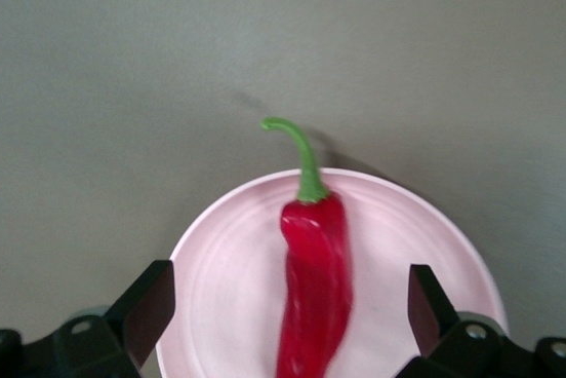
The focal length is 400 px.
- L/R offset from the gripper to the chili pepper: 0.8 centimeters right
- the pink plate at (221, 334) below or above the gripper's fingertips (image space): below
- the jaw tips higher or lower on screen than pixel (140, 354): higher
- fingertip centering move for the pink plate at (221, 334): 5.0 centimeters left, 7.0 centimeters down
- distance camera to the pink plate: 24.9 centimeters
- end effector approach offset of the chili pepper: 4.5 centimeters
